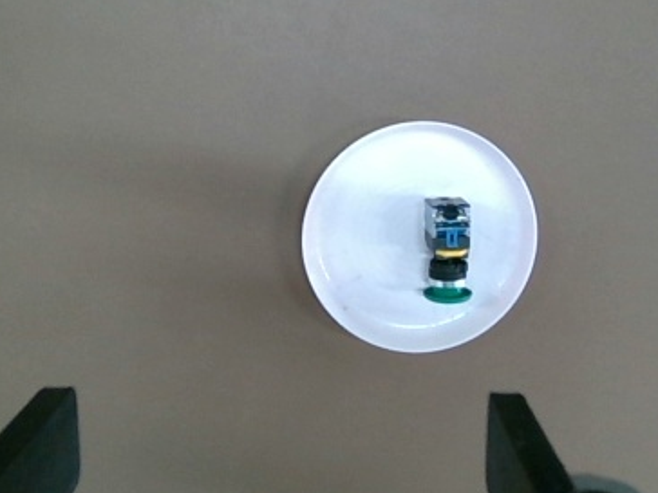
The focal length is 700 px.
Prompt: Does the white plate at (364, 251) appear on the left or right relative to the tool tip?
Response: Right

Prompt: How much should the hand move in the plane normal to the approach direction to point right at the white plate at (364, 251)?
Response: Right by 37 mm, down by 62 mm

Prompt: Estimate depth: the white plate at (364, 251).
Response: 554 mm

